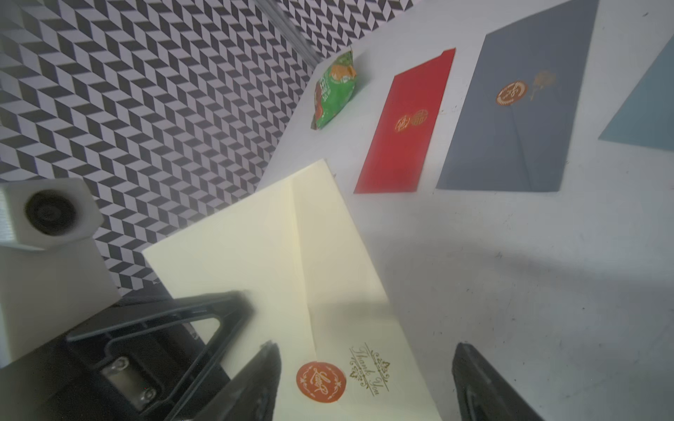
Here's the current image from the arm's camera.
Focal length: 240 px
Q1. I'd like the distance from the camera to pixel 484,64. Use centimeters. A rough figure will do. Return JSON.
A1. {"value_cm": 29}

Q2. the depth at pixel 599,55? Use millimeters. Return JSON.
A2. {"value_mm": 208}

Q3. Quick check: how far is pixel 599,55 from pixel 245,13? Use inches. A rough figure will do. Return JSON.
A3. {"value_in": 28}

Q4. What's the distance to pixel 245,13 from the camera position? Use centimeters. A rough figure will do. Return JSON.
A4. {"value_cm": 60}

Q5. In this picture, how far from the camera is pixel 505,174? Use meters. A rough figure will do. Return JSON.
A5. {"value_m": 0.22}

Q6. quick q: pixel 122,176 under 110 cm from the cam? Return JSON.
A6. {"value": true}

